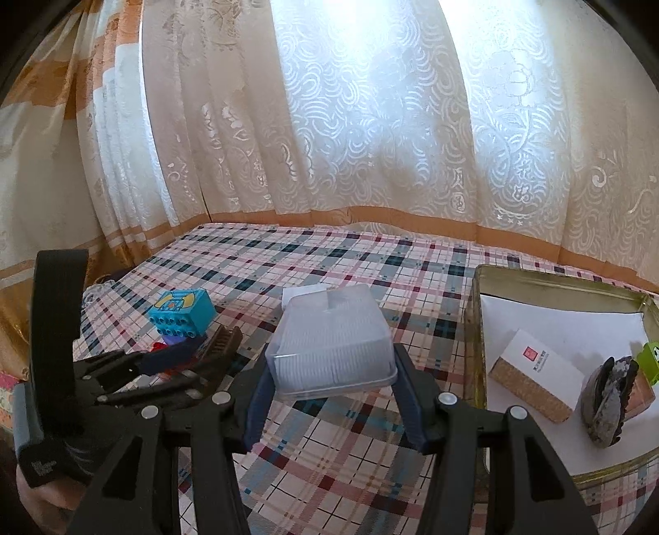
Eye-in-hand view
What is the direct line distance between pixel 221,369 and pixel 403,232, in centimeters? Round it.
33 centimeters

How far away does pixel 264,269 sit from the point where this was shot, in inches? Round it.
14 inches

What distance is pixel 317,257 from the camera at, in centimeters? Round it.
37 centimeters

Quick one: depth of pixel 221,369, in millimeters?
169 millimeters

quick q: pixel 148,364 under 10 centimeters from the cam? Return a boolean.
False

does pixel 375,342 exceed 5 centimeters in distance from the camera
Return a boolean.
True

